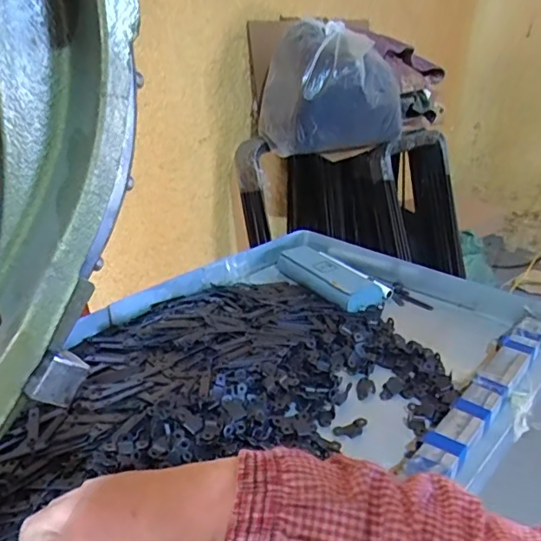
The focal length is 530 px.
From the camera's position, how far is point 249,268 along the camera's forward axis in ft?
2.46

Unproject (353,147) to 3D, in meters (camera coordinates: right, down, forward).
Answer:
(0.235, -0.347, 1.489)

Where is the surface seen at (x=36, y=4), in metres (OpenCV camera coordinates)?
(-0.094, -0.107, 0.211)

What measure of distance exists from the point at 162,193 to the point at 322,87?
1.712ft

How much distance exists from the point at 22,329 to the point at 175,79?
1.26 m

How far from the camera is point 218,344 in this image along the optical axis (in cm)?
56.5

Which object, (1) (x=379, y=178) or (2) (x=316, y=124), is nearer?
(2) (x=316, y=124)

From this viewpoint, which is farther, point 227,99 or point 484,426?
point 227,99

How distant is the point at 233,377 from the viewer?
51.0cm

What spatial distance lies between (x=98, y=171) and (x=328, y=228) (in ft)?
5.54

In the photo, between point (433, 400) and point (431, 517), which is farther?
point (433, 400)

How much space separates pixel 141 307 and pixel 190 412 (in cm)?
20.7

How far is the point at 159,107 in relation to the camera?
1.37 meters

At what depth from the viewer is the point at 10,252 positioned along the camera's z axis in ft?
0.76

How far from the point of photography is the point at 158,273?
1.56 m

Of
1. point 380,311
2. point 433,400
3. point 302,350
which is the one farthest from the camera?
point 380,311

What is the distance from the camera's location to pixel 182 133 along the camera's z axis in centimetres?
145.6

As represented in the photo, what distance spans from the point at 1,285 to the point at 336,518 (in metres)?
0.21

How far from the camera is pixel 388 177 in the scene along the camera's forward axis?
1.60m

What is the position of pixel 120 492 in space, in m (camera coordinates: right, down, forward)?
(-0.086, 0.127, 0.301)

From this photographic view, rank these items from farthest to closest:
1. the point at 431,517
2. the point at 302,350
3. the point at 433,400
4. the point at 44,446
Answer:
the point at 302,350 → the point at 433,400 → the point at 44,446 → the point at 431,517

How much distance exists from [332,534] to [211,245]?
1448 mm

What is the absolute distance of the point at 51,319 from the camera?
225 mm
